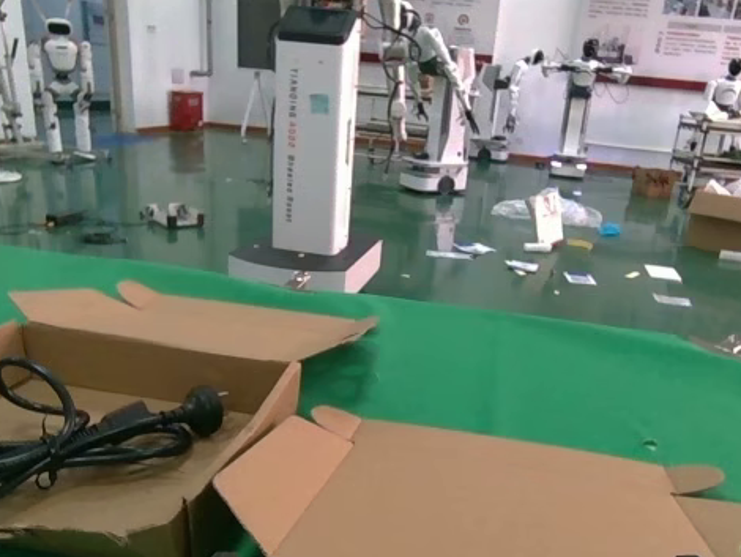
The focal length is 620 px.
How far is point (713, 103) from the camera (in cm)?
593.1
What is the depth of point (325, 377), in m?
0.575
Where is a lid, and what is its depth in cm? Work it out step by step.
Location: (232, 328)
Endpoints: (11, 293), (345, 343)
Apparent size = √((345 - 11)² + (343 - 293)²) = 338 px
Physical size ≈ 31.1 cm
Distance = focal length · physical size / apparent size = 620 · 31.1 / 338 = 57.0 cm
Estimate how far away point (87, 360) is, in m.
0.513
